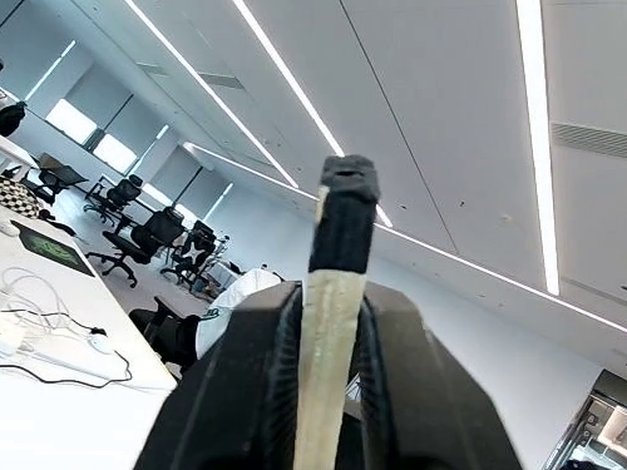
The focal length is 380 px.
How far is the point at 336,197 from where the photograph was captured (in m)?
0.084

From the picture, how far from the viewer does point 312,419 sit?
0.091 meters

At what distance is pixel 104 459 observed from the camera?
57.1 centimetres

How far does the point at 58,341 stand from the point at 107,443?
31.3 centimetres

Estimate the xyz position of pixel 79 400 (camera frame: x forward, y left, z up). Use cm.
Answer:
(67.2, 42.0, -29.8)

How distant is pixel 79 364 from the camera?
78.5 centimetres

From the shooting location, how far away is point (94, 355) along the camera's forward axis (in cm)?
85.7

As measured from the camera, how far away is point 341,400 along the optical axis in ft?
0.298

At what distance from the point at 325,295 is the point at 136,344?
44.53 inches

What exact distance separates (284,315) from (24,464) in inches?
23.84

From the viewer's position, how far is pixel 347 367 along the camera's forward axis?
88 mm

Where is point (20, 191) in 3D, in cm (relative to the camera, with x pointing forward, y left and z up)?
(155.2, 115.4, 16.9)

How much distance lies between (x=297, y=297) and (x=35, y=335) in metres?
0.915

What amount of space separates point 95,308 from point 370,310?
1239 mm

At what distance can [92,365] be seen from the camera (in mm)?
808

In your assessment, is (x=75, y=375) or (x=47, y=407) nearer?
(x=47, y=407)

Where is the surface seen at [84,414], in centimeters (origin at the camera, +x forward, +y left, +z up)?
(64.5, 39.6, -31.1)

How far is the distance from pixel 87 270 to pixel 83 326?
0.539 metres

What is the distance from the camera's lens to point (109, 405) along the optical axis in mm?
713
